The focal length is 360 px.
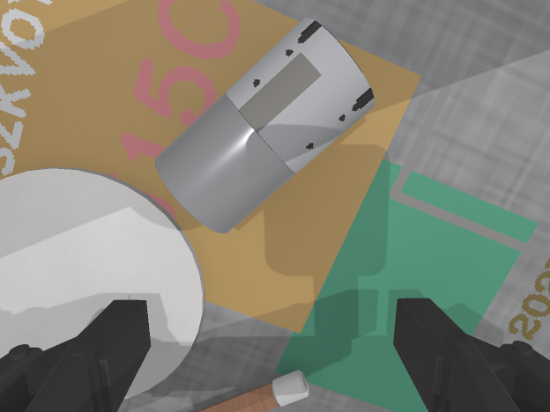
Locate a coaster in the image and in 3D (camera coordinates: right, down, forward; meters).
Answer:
(90, 263), at (-0.070, 0.022, 0.137)

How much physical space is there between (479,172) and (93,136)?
141 mm

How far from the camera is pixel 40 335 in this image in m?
0.14

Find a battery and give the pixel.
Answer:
(265, 128)

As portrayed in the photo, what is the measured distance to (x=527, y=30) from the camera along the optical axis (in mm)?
123

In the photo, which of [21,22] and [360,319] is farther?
[360,319]

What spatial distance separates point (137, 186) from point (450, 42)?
121mm

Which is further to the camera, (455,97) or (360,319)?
(360,319)

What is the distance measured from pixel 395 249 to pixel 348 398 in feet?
0.23

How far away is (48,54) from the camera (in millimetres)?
123

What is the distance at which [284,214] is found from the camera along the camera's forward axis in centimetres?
13.7

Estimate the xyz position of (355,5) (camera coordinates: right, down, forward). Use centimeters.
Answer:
(2.7, -6.6, 12.0)

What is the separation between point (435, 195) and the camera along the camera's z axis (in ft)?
0.45

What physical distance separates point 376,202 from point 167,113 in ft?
0.27

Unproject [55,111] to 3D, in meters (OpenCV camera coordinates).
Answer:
(-0.077, -0.033, 0.127)

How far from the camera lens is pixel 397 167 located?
0.13 metres

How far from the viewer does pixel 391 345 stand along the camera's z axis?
15.2cm

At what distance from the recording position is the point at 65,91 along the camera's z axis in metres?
0.12
